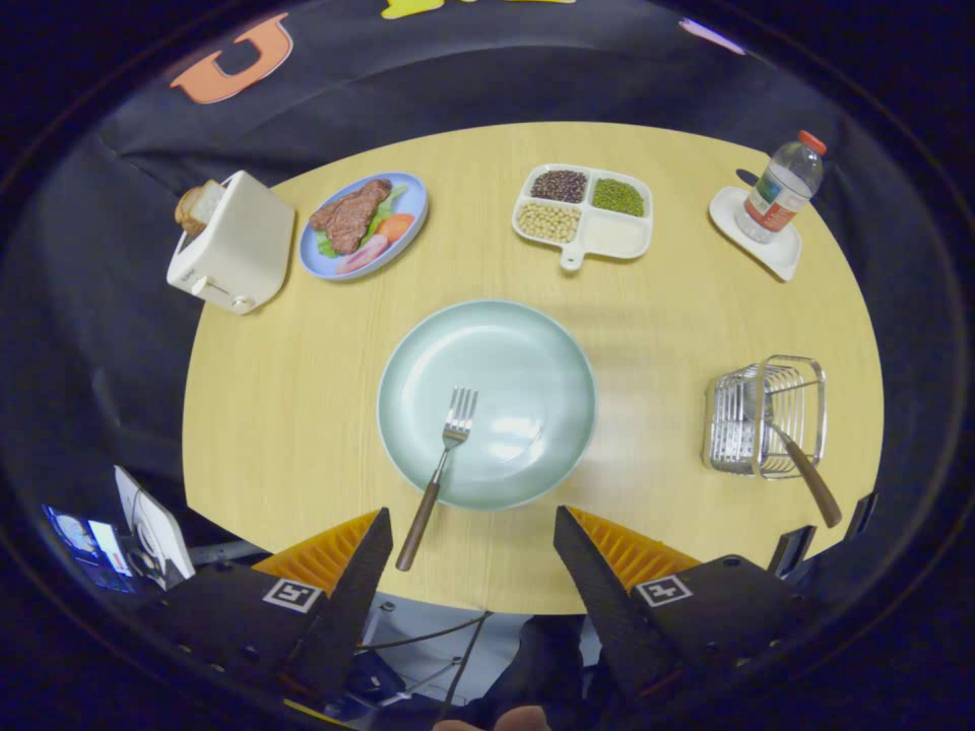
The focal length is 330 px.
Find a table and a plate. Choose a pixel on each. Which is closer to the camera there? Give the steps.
Table: at (278, 406), depth ≈ 35.4 cm
Plate: at (532, 345), depth ≈ 30.1 cm
Compare the depths: 30.1 < 35.4
Answer: plate
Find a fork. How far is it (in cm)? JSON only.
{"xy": [441, 462], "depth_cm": 28.1}
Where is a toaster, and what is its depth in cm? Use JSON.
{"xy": [233, 244], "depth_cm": 28.4}
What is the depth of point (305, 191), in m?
0.477
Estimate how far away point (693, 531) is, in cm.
22.4
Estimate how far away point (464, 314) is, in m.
0.307
